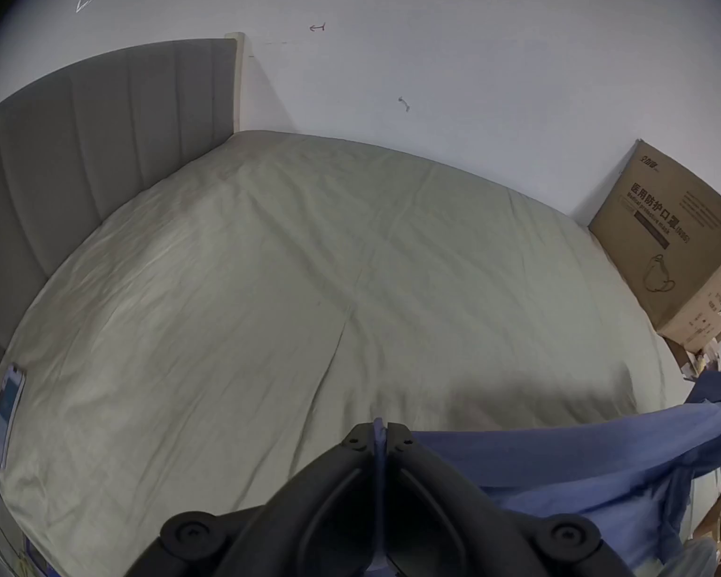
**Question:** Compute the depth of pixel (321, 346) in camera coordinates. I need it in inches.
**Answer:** It's about 11.2 inches away.

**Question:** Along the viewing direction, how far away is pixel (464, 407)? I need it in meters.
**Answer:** It's about 0.255 meters away.

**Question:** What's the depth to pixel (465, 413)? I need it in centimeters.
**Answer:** About 25.0 centimeters from the camera.

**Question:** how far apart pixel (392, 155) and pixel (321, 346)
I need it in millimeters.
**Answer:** It comes to 728 millimeters.

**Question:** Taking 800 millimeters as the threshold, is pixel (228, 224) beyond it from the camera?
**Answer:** no

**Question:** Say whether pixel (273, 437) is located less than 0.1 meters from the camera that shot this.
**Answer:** no

